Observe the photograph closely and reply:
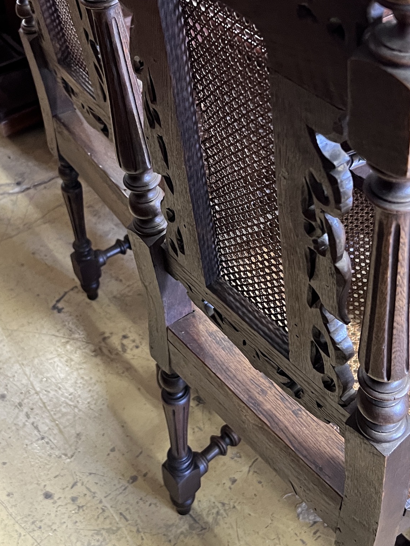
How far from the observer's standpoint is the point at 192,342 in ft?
4.07

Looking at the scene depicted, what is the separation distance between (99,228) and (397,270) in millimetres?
1570

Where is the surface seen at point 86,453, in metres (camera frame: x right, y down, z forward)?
(-0.25, 0.38, 1.72)

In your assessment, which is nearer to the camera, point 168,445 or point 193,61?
point 193,61

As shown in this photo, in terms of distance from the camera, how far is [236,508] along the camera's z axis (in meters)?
1.62

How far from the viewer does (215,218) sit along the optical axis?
1.00 meters

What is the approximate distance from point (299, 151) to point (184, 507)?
106 cm

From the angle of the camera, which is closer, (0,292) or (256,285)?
(256,285)

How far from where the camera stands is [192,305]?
4.16 feet

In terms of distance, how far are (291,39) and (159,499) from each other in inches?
47.5

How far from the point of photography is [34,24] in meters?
1.54

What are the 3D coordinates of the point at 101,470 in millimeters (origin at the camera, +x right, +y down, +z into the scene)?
(-215, 409, 1689)

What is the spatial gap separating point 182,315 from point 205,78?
0.52 metres

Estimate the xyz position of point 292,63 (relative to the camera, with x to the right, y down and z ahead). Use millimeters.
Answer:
(72, -174, 652)

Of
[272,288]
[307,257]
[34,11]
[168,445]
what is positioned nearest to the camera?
[307,257]

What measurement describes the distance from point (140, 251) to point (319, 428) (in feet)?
1.19

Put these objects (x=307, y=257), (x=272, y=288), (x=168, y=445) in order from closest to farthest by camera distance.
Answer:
(x=307, y=257)
(x=272, y=288)
(x=168, y=445)

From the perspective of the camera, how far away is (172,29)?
0.81m

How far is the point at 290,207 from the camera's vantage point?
2.55ft

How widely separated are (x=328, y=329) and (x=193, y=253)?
0.89 ft

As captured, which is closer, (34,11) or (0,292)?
(34,11)

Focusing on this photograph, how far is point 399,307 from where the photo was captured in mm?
734

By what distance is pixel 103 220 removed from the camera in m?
2.21
